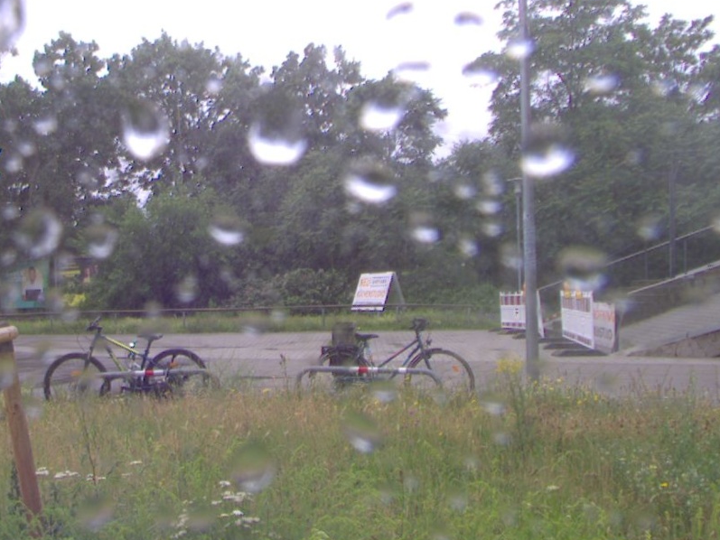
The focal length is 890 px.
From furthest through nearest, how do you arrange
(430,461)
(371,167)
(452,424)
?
(371,167)
(452,424)
(430,461)

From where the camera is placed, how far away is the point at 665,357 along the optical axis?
1601 centimetres

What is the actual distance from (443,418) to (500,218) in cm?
3780

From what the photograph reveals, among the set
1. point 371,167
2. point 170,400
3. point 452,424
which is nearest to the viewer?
point 452,424

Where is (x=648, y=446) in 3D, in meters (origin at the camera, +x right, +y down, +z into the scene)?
(1.68, 1.02, 5.68)

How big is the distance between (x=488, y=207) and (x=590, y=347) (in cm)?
2691

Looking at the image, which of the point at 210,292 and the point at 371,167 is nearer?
the point at 210,292

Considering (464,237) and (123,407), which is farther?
(464,237)

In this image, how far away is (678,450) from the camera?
5.75 meters

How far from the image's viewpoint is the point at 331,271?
139ft

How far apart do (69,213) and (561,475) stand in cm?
5150

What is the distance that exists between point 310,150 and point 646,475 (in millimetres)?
49932

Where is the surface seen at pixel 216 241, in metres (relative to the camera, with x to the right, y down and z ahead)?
(-7.13, -1.39, 43.66)

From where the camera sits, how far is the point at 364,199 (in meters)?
42.5

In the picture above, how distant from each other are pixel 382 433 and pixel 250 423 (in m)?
1.16

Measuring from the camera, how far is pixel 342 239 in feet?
137

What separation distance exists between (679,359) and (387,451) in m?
10.4

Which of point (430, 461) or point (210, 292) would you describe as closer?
point (430, 461)

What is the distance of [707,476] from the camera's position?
4964 mm

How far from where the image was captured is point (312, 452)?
6306 mm

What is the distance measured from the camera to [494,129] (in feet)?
151

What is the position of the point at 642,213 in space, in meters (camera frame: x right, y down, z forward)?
(12.04, -2.32, 42.10)

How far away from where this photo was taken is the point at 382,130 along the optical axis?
1867 inches
